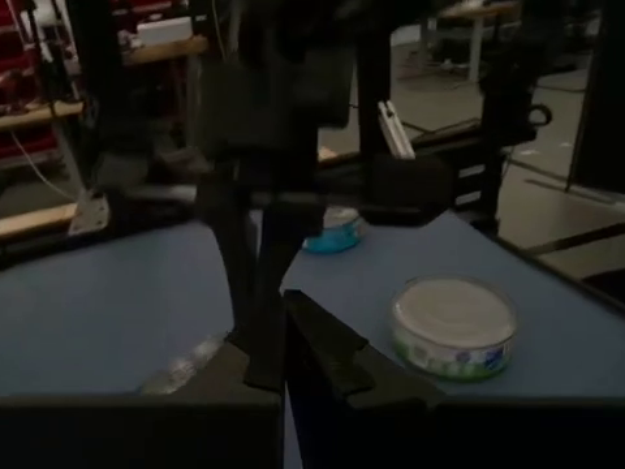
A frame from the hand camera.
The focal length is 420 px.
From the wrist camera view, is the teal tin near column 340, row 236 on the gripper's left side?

no

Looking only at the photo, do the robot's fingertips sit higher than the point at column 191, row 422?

yes

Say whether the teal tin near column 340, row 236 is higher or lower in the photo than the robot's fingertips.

higher

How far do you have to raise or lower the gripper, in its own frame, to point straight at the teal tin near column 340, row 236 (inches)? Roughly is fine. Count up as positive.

-4

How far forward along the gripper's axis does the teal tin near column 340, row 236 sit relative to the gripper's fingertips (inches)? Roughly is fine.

13

